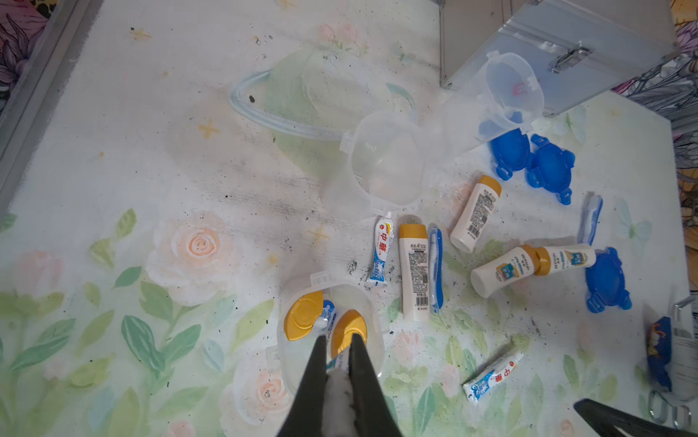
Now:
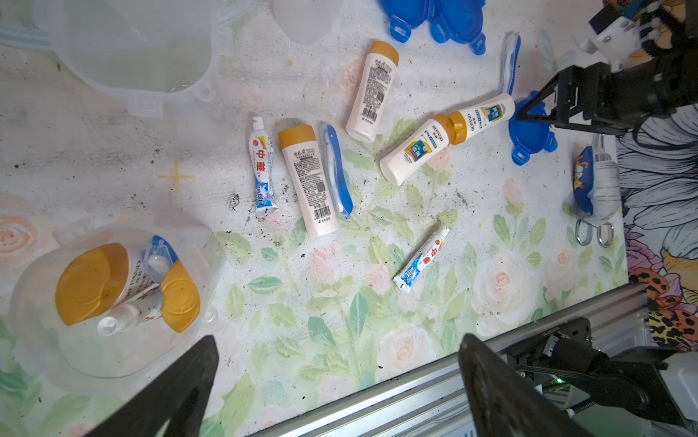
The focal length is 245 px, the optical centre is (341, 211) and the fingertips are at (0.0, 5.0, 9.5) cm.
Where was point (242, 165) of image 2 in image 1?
[365, 240]
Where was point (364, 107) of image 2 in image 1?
[471, 224]
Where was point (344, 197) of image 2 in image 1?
[438, 292]
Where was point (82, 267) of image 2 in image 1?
[307, 300]
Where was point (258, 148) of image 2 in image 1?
[382, 231]
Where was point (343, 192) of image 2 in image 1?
[438, 288]
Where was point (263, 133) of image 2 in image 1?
[389, 221]
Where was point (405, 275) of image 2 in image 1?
[475, 385]
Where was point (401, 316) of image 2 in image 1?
[463, 429]
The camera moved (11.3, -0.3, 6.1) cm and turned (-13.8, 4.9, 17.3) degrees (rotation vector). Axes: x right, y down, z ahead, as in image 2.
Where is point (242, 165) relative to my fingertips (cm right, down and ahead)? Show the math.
Match in image 1: (365, 240)
Lens distortion: small
Corrected for the turn = (365, 240) rotated by (13.8, -4.9, -17.3) degrees = (343, 176)
Parallax in x = 343 − 242 = 101 px
Pixels from centre = 343 − 341 = 2 px
Depth = (focal length × move right − pixels from centre × move ahead) / parallax = (245 × 11.3 − 2 × 6.1) / 101 = (2768.5 − 12.2) / 101 = 2756.3 / 101 = 27.3 cm
Right of the camera ≈ -11.0 cm
Down from the camera ≈ -4.8 cm
From the fingertips = (right, down, depth) − fingertips = (-11.0, -4.8, 27.3) − (0.0, 5.0, 9.5) = (-11.0, -9.8, 17.8) cm
Is that point where the fingertips would close? no
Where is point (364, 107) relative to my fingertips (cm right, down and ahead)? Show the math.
Match in image 1: (471, 224)
Lens distortion: small
Corrected for the turn = (471, 224) rotated by (13.8, -4.9, -17.3) degrees = (439, 130)
Parallax in x = 439 − 364 = 75 px
Pixels from centre = 439 − 341 = 98 px
Depth = (focal length × move right − pixels from centre × move ahead) / parallax = (245 × 11.3 − 98 × 6.1) / 75 = (2768.5 − 597.8) / 75 = 2170.7 / 75 = 28.9 cm
Right of the camera ≈ 2.8 cm
Down from the camera ≈ -11.5 cm
From the fingertips = (right, down, depth) − fingertips = (2.8, -11.5, 28.9) − (0.0, 5.0, 9.5) = (2.8, -16.5, 19.4) cm
Is that point where the fingertips would close? no
